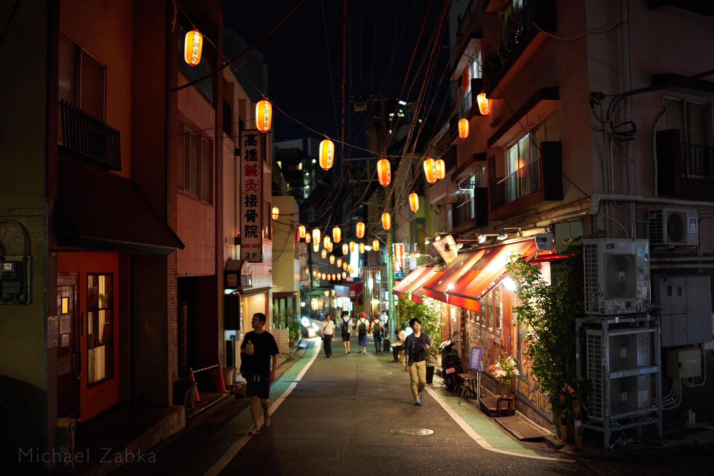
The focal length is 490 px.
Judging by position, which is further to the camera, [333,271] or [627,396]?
[333,271]

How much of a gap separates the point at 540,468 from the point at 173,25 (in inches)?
453

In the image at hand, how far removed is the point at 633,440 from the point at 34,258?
32.7 feet

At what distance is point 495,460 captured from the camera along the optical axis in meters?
7.38

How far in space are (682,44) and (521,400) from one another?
8282 millimetres

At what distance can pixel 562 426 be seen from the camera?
28.4 ft

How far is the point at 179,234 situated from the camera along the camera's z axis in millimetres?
12016

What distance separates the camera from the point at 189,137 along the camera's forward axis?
13500mm

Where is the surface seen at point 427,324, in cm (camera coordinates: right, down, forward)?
(303, 371, 2097)

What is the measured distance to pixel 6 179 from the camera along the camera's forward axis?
262 inches

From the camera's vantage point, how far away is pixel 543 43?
36.5 feet

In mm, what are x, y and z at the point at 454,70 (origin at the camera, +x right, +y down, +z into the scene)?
(3978, -6885, 20094)

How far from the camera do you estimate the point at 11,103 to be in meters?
6.73

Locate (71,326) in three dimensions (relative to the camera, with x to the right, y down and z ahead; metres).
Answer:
(-5.04, 1.56, 8.66)

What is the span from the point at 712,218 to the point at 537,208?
3430 mm

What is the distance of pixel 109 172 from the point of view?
31.4ft

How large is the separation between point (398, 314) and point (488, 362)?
44.3 ft

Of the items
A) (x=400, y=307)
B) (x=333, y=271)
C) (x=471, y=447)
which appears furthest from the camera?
(x=333, y=271)

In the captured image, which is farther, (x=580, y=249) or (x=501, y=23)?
(x=501, y=23)

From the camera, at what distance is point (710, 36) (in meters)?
10.4

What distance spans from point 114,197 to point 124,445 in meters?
4.30

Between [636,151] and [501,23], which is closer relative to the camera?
[636,151]

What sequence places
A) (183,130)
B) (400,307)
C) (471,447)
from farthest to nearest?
(400,307), (183,130), (471,447)
